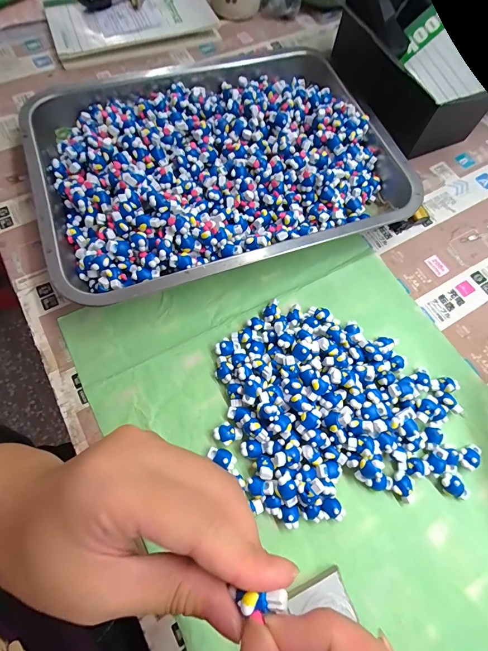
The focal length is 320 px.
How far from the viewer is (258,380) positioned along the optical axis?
0.254 metres

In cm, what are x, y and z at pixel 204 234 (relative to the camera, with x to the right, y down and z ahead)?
(-3.3, -7.6, 26.9)

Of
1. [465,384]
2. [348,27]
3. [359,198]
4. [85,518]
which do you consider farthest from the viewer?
[348,27]

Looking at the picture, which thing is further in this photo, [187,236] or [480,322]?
[480,322]

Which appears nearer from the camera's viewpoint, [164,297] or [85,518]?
[85,518]

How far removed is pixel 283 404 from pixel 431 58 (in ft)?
1.436

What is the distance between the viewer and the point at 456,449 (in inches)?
10.00

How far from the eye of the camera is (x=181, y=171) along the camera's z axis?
1.035 ft

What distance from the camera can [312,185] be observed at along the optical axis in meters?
0.308

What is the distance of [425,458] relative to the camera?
257 millimetres

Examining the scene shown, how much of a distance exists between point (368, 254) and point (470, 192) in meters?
0.164

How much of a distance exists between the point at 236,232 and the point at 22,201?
230 mm

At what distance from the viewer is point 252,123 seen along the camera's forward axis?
0.328 meters

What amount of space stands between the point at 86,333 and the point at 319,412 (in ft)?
0.681

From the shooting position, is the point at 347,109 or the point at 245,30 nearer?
the point at 347,109

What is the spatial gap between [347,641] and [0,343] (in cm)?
129.4

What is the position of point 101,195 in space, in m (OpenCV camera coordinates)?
(-0.123, -0.112, 0.281)

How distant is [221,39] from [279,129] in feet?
0.595

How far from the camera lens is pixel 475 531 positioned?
0.793 ft

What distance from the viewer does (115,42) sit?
15.04 inches

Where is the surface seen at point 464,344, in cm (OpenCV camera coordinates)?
(20.6, 1.8, 30.2)

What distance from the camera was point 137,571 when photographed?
0.124 m

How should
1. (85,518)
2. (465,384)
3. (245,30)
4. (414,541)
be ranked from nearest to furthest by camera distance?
1. (85,518)
2. (414,541)
3. (465,384)
4. (245,30)
